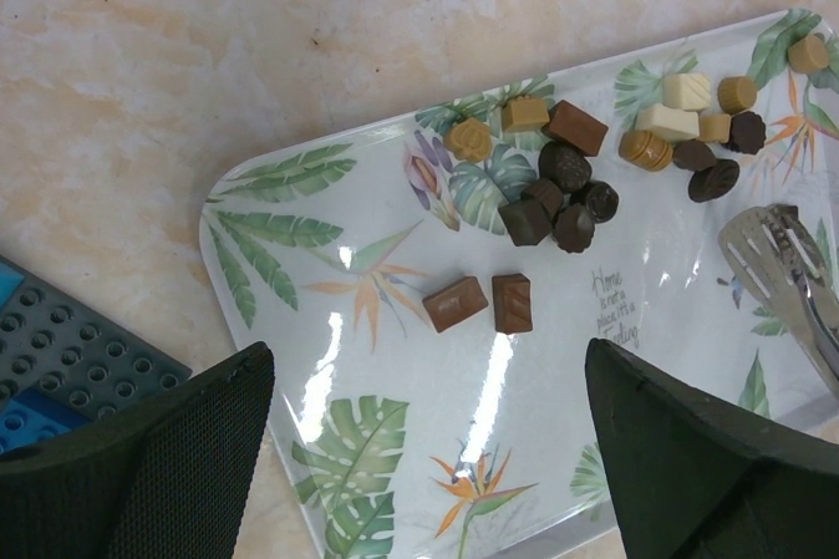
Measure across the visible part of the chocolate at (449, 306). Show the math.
Real span ≈ 3.5 cm
Edges: (430, 317), (481, 289)
Span in the image = √((481 − 430)² + (317 − 289)²) = 58 px
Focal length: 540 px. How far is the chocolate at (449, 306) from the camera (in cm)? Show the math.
Depth = focal length × real span ÷ span in the image = 540 × 3.5 ÷ 58 = 32.6 cm
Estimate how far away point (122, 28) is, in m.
0.28
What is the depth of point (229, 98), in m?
0.29
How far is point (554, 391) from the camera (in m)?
0.36
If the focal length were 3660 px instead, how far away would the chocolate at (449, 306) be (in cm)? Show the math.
Depth = focal length × real span ÷ span in the image = 3660 × 3.5 ÷ 58 = 220.9 cm
